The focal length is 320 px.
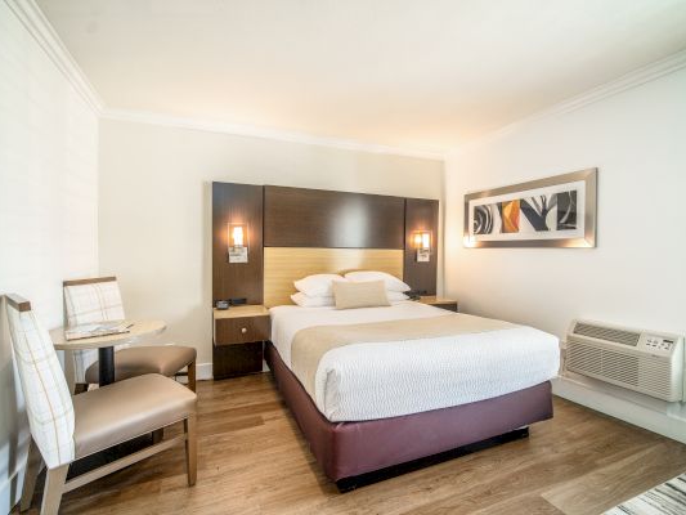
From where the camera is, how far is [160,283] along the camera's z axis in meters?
3.33

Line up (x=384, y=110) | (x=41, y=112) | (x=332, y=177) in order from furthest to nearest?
(x=332, y=177), (x=384, y=110), (x=41, y=112)

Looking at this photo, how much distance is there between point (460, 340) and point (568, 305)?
61.6 inches

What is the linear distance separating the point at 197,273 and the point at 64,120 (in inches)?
64.1

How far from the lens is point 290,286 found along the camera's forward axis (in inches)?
146

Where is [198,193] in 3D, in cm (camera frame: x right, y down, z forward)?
(-150, -67, 345)

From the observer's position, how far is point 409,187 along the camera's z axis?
436 cm

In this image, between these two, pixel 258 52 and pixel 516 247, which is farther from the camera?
pixel 516 247

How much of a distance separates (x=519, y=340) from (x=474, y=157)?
8.55 ft

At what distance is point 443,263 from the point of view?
4501 mm

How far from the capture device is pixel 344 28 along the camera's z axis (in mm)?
2007

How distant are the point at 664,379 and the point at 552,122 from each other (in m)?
2.31

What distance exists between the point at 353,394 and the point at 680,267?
2468 millimetres

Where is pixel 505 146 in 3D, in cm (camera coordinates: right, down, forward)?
(181, -124, 356)

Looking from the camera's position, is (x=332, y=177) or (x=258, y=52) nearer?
(x=258, y=52)

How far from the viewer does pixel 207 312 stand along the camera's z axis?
3.48 meters

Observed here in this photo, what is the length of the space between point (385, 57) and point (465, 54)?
551 mm

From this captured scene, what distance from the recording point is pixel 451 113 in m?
3.21

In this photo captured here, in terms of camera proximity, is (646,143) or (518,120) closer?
(646,143)

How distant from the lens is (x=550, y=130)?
3074mm

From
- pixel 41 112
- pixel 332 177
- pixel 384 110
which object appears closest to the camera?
pixel 41 112

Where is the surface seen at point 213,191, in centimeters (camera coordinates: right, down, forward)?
(-132, -67, 335)

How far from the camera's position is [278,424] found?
2.49 metres
